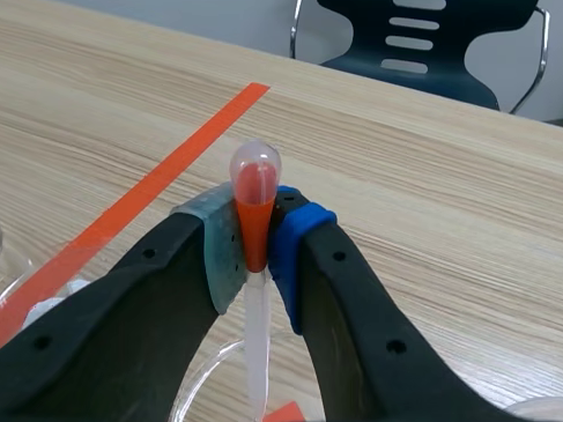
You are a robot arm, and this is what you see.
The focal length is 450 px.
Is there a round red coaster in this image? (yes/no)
No.
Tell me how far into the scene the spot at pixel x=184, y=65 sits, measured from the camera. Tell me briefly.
44.5 centimeters, roughly.
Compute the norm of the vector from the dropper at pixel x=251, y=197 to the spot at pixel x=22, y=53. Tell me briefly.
Looks like 45.1 centimeters.
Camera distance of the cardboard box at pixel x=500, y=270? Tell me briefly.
I can't tell, because I don't see any cardboard box.
